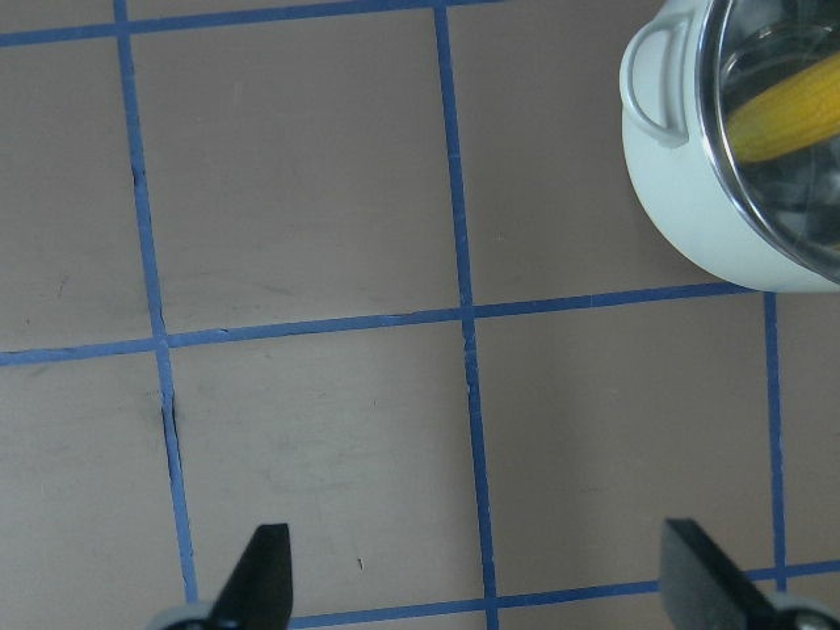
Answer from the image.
How far does the hand need to go straight ahead to be even with the pot @ (710, 225)? Use cm. 22.2 cm.
Which way is the pot @ (710, 225) from the gripper, left or right? Right.
